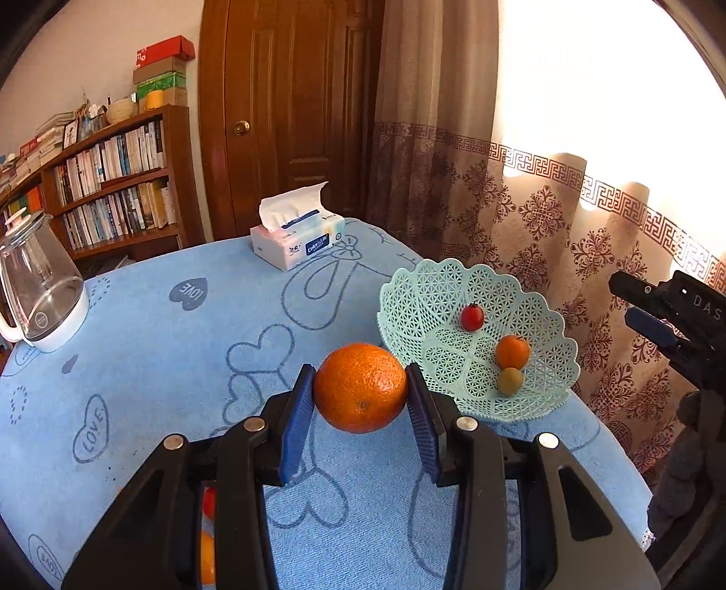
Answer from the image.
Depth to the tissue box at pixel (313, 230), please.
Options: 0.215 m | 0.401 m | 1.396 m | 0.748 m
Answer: 0.401 m
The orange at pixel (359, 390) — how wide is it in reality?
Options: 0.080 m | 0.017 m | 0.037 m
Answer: 0.037 m
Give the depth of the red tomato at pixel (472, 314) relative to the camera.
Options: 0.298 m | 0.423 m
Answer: 0.298 m
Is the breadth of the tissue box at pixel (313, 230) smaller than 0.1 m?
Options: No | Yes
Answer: No
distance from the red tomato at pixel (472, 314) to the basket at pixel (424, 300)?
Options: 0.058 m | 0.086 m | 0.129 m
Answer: 0.058 m
